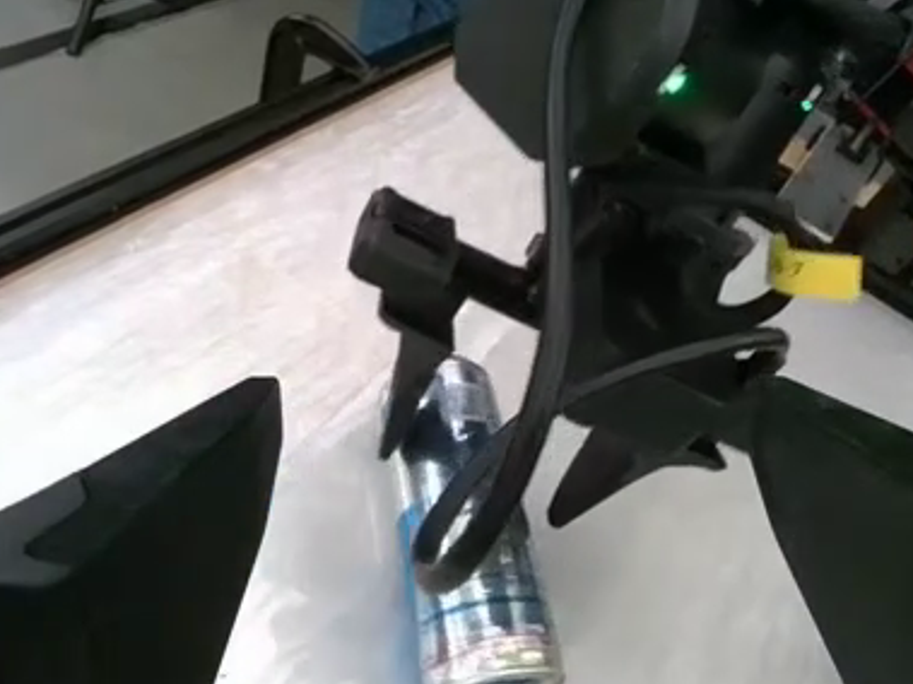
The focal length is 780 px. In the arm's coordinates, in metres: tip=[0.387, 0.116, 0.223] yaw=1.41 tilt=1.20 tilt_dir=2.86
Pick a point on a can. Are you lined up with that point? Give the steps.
Can: pixel (490, 658)
Spot straight below the gripper: below the picture
Offset right in the picture ≈ 0.061 m
Offset up in the picture ≈ 0.038 m
Picture right, in the arm's axes = (cos(yaw), sin(yaw)) = (cos(1.41), sin(1.41)) = (0.160, 0.987)
Picture up, in the arm's axes = (-sin(yaw), cos(yaw)) = (-0.987, 0.160)
Move = offset right × picture right + offset up × picture up = 0.061 × (0.160, 0.987) + 0.038 × (-0.987, 0.160) = (-0.028, 0.066) m
Target = tip + move = (0.387, 0.116) + (-0.028, 0.066) = (0.359, 0.182) m
Length of the move = √((-0.028)² + 0.066²) = 0.072 m
Lined up (within 0.02 m)? 0.072 ≥ 0.02, so no
